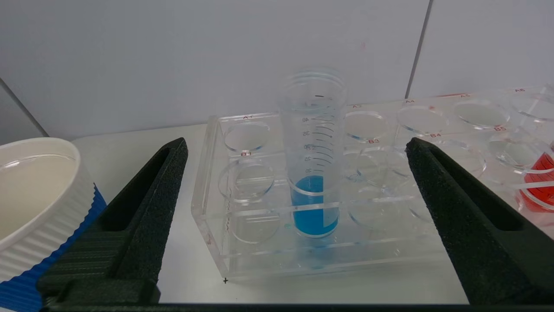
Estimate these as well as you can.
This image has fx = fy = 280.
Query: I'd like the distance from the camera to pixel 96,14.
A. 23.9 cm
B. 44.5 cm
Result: A. 23.9 cm
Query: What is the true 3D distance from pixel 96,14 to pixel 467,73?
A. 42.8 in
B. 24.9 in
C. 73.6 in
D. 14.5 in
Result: D. 14.5 in
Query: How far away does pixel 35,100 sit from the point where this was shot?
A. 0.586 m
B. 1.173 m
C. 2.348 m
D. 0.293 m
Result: D. 0.293 m
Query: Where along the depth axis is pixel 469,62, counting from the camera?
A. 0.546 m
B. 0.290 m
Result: B. 0.290 m
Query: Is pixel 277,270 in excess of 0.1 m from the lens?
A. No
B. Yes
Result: B. Yes
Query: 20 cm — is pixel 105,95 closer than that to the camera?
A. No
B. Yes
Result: A. No
